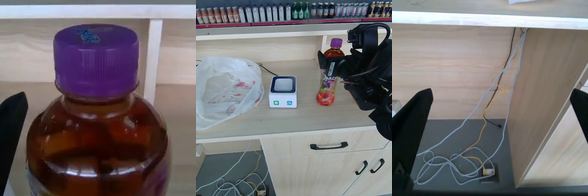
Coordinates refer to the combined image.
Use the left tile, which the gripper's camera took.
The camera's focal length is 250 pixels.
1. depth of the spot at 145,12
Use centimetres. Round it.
36 centimetres
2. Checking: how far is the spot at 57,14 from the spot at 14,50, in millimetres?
185 millimetres
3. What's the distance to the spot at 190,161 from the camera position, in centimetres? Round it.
34 centimetres
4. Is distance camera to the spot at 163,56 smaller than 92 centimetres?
yes
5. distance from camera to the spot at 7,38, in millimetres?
511 millimetres
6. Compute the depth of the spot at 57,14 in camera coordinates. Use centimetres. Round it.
38 centimetres
